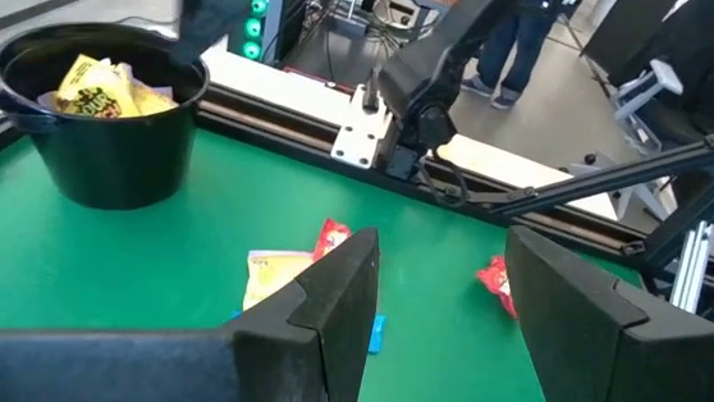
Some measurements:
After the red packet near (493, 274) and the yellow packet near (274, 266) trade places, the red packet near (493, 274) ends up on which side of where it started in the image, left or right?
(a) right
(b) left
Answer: (b) left
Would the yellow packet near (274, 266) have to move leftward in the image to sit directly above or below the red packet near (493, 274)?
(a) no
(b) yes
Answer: (a) no
